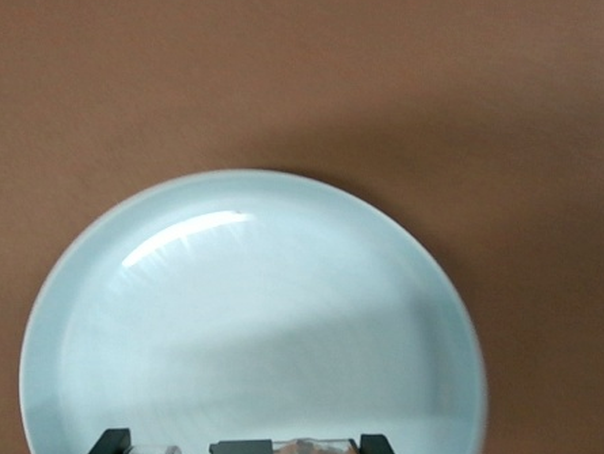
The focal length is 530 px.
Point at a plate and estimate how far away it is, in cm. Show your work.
Position in the image: (236, 305)
Endpoints: (28, 323), (473, 334)
Apparent size = √((473 - 28)² + (334 - 323)²) = 445 px
True size ≈ 17.3 cm
Distance = focal length × true size / apparent size = 530 × 17.3 / 445 = 20.6 cm
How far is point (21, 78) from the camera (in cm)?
21.1
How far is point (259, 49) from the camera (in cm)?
20.4
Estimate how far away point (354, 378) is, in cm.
21.7
